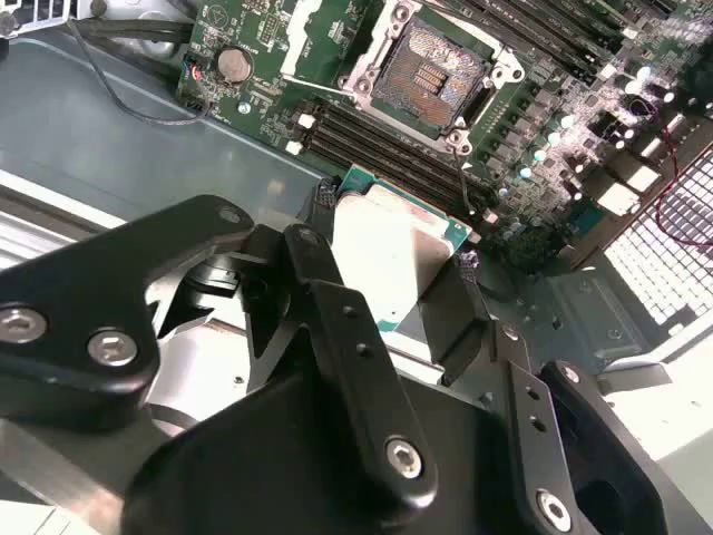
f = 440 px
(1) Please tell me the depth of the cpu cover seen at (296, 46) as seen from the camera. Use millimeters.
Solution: 228
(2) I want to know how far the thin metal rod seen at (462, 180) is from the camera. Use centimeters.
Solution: 31.2
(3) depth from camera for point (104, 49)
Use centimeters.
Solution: 28.7
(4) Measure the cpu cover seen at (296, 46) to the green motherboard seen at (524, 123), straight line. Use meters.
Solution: 0.156
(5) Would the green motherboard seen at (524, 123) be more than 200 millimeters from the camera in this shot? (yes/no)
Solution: Yes.
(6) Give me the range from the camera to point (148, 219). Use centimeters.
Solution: 9.3
